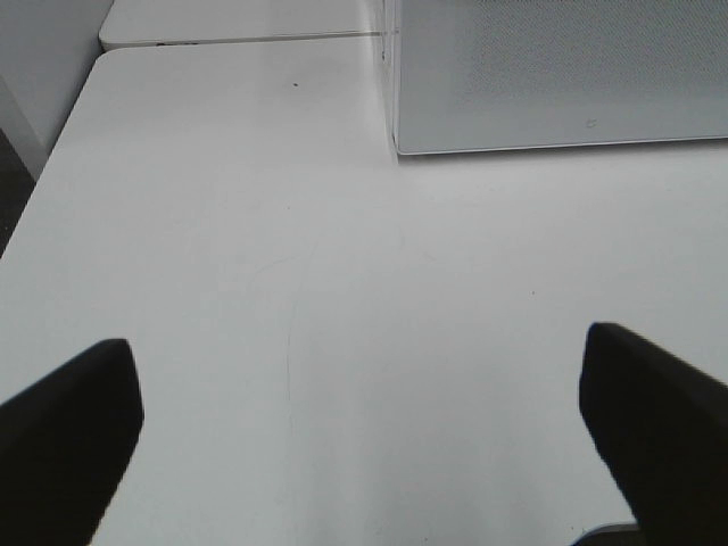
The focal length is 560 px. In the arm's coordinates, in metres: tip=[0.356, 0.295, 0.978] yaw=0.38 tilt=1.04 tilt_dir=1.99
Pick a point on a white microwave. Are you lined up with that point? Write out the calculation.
White microwave: at (489, 74)
Going straight down, the gripper lands: below the image
Offset right in the image ≈ 0.100 m
Offset up in the image ≈ 0.355 m
Image right, in the arm's axes = (cos(yaw), sin(yaw)) = (cos(0.38), sin(0.38)) = (0.929, 0.371)
Image up, in the arm's axes = (-sin(yaw), cos(yaw)) = (-0.371, 0.929)
Move = offset right × image right + offset up × image up = 0.100 × (0.929, 0.371) + 0.355 × (-0.371, 0.929) = (-0.039, 0.367) m
Target = tip + move = (0.356, 0.295) + (-0.039, 0.367) = (0.317, 0.662) m
Length of the move = √((-0.039)² + 0.367²) = 0.369 m
Lined up (within 0.02 m)? 0.369 ≥ 0.02, so no
